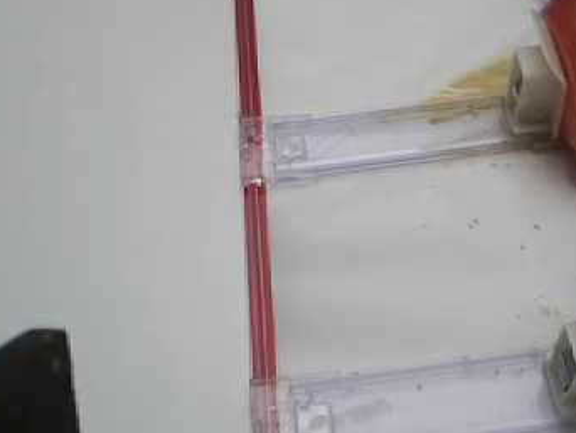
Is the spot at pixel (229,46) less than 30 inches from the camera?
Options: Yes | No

Yes

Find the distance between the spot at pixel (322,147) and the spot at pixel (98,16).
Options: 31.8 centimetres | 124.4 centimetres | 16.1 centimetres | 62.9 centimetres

16.1 centimetres

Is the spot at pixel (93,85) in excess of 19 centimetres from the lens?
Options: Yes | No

Yes

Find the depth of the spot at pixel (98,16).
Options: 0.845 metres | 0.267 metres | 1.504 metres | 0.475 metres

0.475 metres

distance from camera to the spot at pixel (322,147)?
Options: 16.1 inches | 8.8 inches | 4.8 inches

16.1 inches

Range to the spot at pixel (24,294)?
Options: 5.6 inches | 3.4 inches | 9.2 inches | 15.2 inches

15.2 inches

